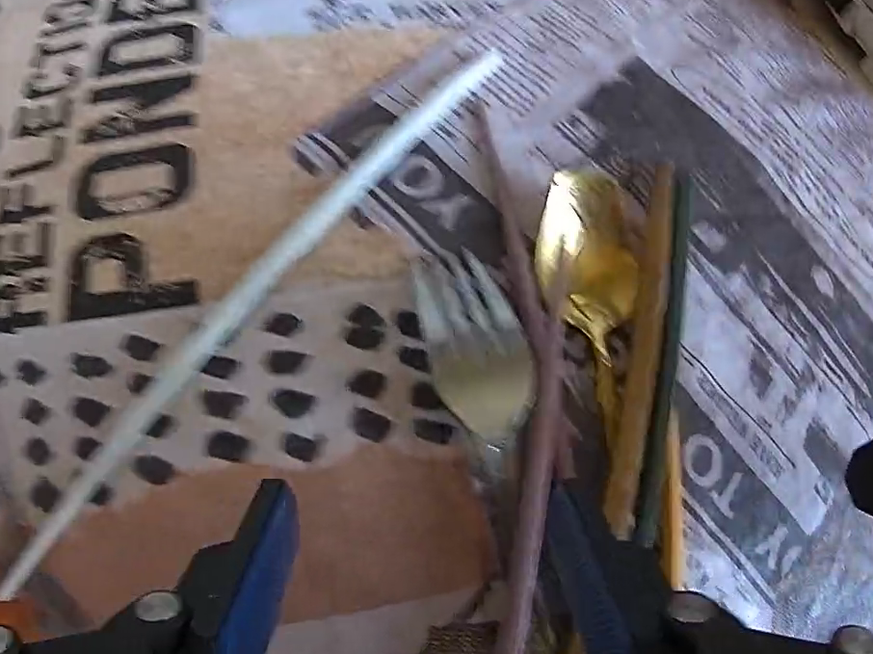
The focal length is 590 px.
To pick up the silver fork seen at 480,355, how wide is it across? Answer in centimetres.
The physical width of the silver fork seen at 480,355 comes out to 2.6 cm.

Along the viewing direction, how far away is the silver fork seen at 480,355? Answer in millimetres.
The camera is separated from the silver fork seen at 480,355 by 150 mm.

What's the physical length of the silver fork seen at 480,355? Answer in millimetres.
The longest measurement of the silver fork seen at 480,355 is around 59 mm.

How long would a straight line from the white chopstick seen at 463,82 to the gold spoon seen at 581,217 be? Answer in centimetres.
Measured point to point, the white chopstick seen at 463,82 and the gold spoon seen at 581,217 are 7.0 cm apart.

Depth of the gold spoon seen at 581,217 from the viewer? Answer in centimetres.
Seen from the camera, the gold spoon seen at 581,217 lies at a depth of 16.3 cm.

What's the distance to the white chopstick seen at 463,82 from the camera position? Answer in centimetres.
Seen from the camera, the white chopstick seen at 463,82 lies at a depth of 19.2 cm.

